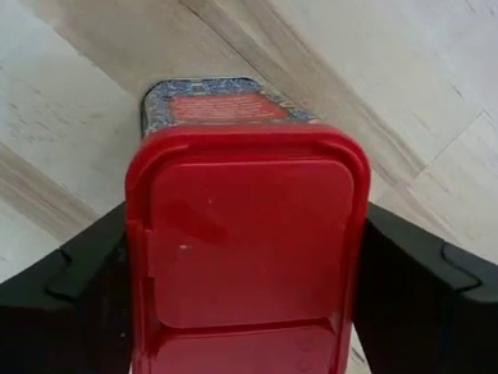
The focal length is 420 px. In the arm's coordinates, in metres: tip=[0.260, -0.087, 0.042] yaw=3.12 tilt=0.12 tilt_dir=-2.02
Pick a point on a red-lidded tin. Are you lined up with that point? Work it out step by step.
Red-lidded tin: at (245, 236)
Going straight down, the gripper lands at: (246, 214)
Error right in the picture ≈ -0.004 m
Error up in the picture ≈ 0.009 m, after correcting for the viewing angle (in raw pixels, the point is below the landing spot)
Picture right, in the arm's axes = (cos(yaw), sin(yaw)) = (cos(3.12), sin(3.12)) = (-1.000, 0.022)
Picture up, in the arm's axes = (-sin(yaw), cos(yaw)) = (-0.022, -1.000)
Move = error right × picture right + error up × picture up = -0.004 × (-1.000, 0.022) + 0.009 × (-0.022, -1.000) = (0.004, -0.009) m
Goal = tip + move = (0.260, -0.087) + (0.004, -0.009) = (0.264, -0.096) m
Length of the move = √(0.004² + (-0.009)²) = 0.010 m
Lined up (within 0.02 m)? 0.010 < 0.02, so yes
